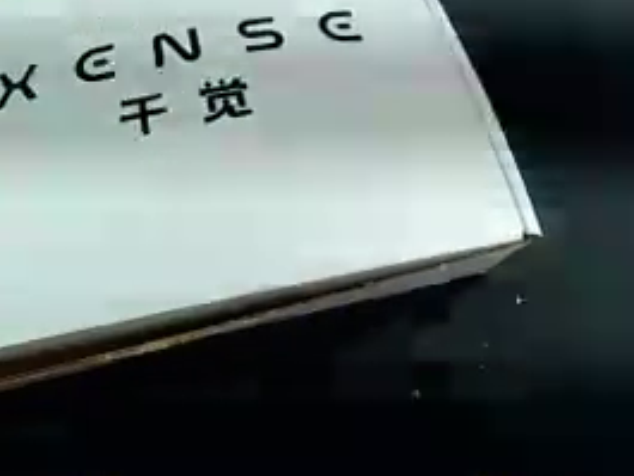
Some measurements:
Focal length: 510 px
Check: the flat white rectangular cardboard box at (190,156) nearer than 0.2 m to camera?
yes

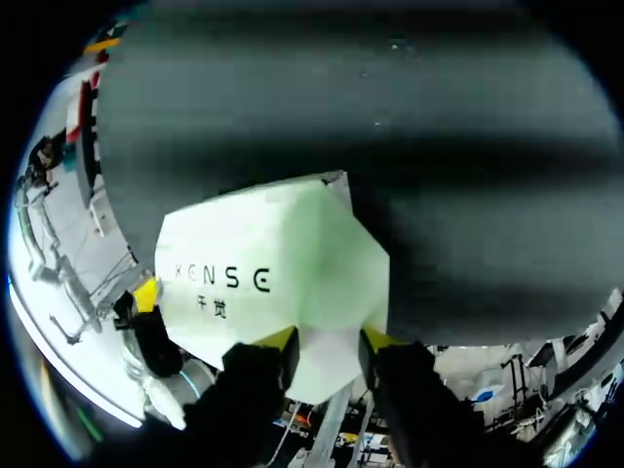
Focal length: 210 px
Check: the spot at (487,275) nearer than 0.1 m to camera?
no

